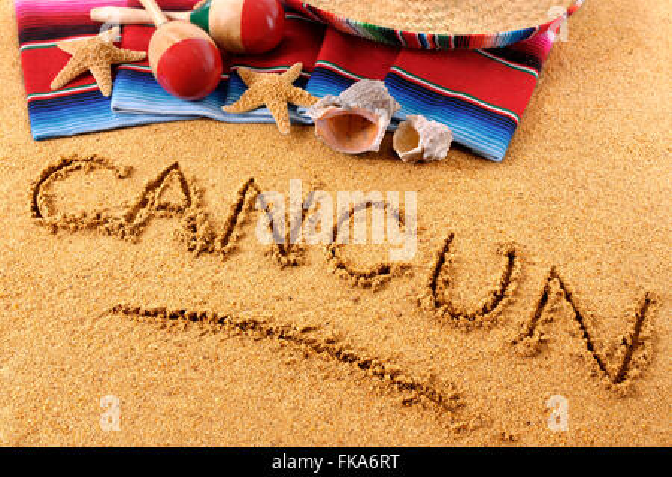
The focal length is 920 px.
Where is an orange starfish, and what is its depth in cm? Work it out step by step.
Pixel: (94, 60)
Endpoints: (51, 82), (145, 53)
Size in pixels = √((145 - 51)² + (82 - 53)²) = 98 px
Actual size ≈ 9.6 cm
Depth = focal length · actual size / size in pixels = 920 · 9.6 / 98 = 90.1 cm
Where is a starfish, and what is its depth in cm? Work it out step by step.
Pixel: (272, 94)
Endpoints: (224, 106), (317, 99)
Size in pixels = √((317 - 224)² + (106 - 99)²) = 93 px
Actual size ≈ 8.8 cm
Depth = focal length · actual size / size in pixels = 920 · 8.8 / 93 = 87.1 cm
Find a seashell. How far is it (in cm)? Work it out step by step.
Pixel: (354, 117)
Endpoints: (315, 133), (394, 100)
Size in pixels = √((394 - 315)² + (133 - 100)²) = 86 px
Actual size ≈ 7.8 cm
Depth = focal length · actual size / size in pixels = 920 · 7.8 / 86 = 83.4 cm
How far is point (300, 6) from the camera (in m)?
0.931
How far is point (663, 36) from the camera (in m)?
0.983
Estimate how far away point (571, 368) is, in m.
0.739
